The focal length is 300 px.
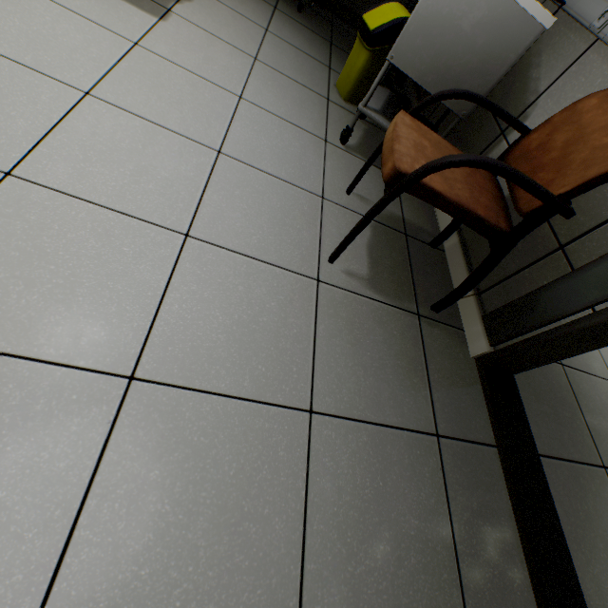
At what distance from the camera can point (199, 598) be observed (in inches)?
24.6

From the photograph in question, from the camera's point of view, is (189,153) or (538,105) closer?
(189,153)

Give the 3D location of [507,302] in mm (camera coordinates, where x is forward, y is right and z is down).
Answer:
(1299, 871, -6)

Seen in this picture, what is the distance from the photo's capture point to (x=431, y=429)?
108 centimetres

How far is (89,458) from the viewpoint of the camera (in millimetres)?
657

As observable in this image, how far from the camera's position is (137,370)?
0.78 m

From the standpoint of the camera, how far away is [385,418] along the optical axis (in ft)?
3.35

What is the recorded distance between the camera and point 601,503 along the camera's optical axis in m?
1.27

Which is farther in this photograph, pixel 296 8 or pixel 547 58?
pixel 296 8

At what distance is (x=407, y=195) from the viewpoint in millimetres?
1843

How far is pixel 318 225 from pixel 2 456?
1195 mm

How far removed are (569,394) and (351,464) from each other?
139cm

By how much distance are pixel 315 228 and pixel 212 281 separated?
556 millimetres

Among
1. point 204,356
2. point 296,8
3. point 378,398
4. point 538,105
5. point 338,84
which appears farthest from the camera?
point 296,8

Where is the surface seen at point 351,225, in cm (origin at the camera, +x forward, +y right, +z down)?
(146, 23, -38)

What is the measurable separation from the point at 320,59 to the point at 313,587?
2.96 m

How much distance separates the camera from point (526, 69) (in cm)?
157

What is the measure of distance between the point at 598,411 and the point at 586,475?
47cm

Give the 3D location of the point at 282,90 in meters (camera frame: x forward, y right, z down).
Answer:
(1.80, -0.13, -1.27)

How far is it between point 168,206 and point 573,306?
145 cm

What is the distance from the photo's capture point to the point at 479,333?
1.36 m

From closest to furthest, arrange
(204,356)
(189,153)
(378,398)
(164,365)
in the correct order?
(164,365) < (204,356) < (378,398) < (189,153)

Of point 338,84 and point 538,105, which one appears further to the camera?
point 338,84
